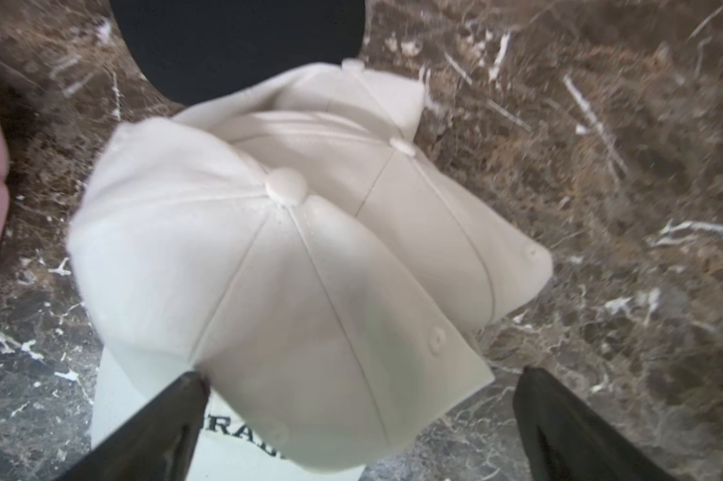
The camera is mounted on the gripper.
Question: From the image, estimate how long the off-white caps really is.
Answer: 5.9 in.

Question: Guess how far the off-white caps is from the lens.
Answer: 4.1 in.

